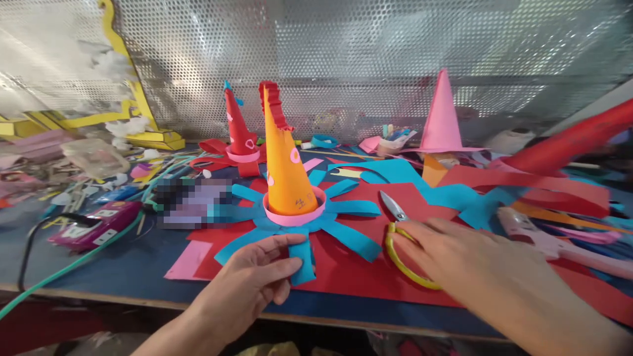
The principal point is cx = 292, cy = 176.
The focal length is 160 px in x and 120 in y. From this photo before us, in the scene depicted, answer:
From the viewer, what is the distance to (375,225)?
27.5cm

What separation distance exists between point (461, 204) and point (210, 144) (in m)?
0.654

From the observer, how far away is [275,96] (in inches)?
6.13

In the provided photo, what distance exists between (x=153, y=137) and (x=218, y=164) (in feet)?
0.978

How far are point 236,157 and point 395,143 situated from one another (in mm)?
480

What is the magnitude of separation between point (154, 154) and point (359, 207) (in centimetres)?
64.6

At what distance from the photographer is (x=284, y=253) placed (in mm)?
216

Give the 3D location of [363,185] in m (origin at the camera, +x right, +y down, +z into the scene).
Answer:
(0.167, 0.027, 0.368)

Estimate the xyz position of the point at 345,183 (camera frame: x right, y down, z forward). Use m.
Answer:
(0.119, 0.019, 0.347)

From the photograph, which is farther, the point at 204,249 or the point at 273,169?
the point at 204,249

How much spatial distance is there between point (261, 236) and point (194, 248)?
0.107m

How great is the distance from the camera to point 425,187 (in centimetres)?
34.4

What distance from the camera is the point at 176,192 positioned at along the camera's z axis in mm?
370

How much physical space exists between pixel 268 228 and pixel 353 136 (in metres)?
0.569

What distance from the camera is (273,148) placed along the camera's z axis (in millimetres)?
193

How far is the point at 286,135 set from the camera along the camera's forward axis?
0.184 m

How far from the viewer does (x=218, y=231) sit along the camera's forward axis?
0.268 metres

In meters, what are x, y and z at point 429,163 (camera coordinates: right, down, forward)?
(0.350, -0.047, 0.399)

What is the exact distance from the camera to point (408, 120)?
24.02 inches
